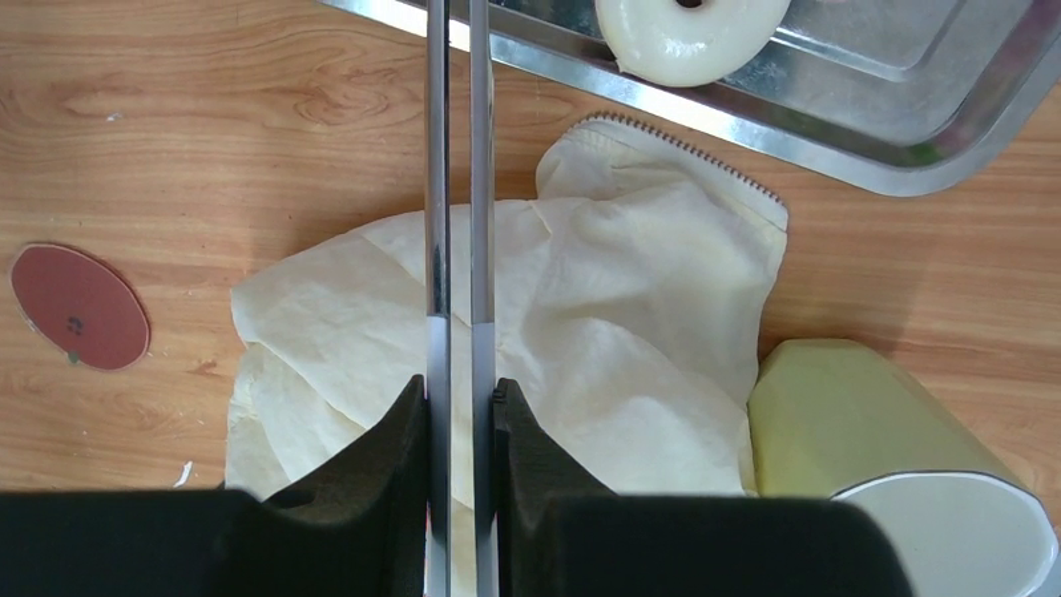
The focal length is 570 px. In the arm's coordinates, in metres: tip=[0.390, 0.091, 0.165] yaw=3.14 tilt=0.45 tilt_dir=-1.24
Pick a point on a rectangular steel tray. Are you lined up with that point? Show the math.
Rectangular steel tray: pixel (786, 137)
Spot straight below the gripper: (506, 287)
Gap right in the picture ≈ 0.109 m
Gap up in the picture ≈ 0.047 m
Picture right, in the arm's axes = (cos(yaw), sin(yaw)) = (cos(3.14), sin(3.14)) = (-1.000, 0.002)
Picture up, in the arm's axes = (-sin(yaw), cos(yaw)) = (-0.002, -1.000)
Move = gap right * picture right + gap up * picture up = 0.109 * (-1.000, 0.002) + 0.047 * (-0.002, -1.000) = (-0.109, -0.047) m
Goal = tip + move = (0.390, 0.091) + (-0.109, -0.047) = (0.281, 0.044) m
Length of the move = sqrt((-0.109)^2 + (-0.047)^2) = 0.119 m
Lined up (within 0.02 m)? 0.119 >= 0.02, so no
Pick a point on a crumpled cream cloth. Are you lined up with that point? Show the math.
Crumpled cream cloth: pixel (572, 346)
Spot straight below the gripper: (506, 287)
Gap right in the picture ≈ 0.026 m
Gap up in the picture ≈ -0.029 m
Picture right, in the arm's axes = (cos(yaw), sin(yaw)) = (cos(3.14), sin(3.14)) = (-1.000, 0.002)
Picture up, in the arm's axes = (-sin(yaw), cos(yaw)) = (-0.002, -1.000)
Move = gap right * picture right + gap up * picture up = 0.026 * (-1.000, 0.002) + (-0.029) * (-0.002, -1.000) = (-0.026, 0.029) m
Goal = tip + move = (0.390, 0.091) + (-0.026, 0.029) = (0.364, 0.120) m
Length of the move = sqrt((-0.026)^2 + 0.029^2) = 0.039 m
Lined up (within 0.02 m)? 0.039 >= 0.02, so no
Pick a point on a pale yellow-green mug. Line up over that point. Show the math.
Pale yellow-green mug: pixel (892, 479)
Spot straight below the gripper: (506, 287)
Gap right in the picture ≈ 0.132 m
Gap up in the picture ≈ -0.046 m
Picture right, in the arm's axes = (cos(yaw), sin(yaw)) = (cos(3.14), sin(3.14)) = (-1.000, 0.002)
Picture up, in the arm's axes = (-sin(yaw), cos(yaw)) = (-0.002, -1.000)
Move = gap right * picture right + gap up * picture up = 0.132 * (-1.000, 0.002) + (-0.046) * (-0.002, -1.000) = (-0.132, 0.046) m
Goal = tip + move = (0.390, 0.091) + (-0.132, 0.046) = (0.258, 0.137) m
Length of the move = sqrt((-0.132)^2 + 0.046^2) = 0.140 m
Already lined up (within 0.02 m)? 0.140 >= 0.02, so no
